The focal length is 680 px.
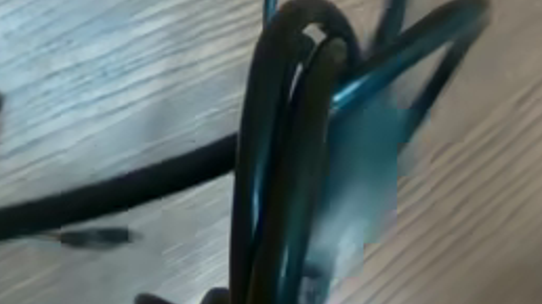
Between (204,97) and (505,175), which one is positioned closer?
(204,97)

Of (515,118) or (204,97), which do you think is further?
(515,118)

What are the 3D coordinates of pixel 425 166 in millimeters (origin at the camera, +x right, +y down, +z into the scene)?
(104, 9, 463)

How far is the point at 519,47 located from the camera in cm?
48.9

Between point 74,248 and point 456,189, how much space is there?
252 millimetres

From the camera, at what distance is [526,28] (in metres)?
0.492

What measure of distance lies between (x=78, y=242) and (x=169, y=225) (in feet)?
0.170

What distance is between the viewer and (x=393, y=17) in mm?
456

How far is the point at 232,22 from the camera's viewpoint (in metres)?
0.421

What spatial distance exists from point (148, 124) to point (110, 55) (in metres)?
0.046

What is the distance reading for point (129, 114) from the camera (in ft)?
1.313

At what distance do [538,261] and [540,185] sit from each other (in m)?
0.053

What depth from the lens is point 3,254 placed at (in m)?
0.378

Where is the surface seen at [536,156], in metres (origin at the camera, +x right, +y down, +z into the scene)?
(0.190, 0.002, 0.492)

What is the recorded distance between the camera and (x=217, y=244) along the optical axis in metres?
0.416

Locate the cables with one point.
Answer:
[316, 63]

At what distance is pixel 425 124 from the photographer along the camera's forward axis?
463mm
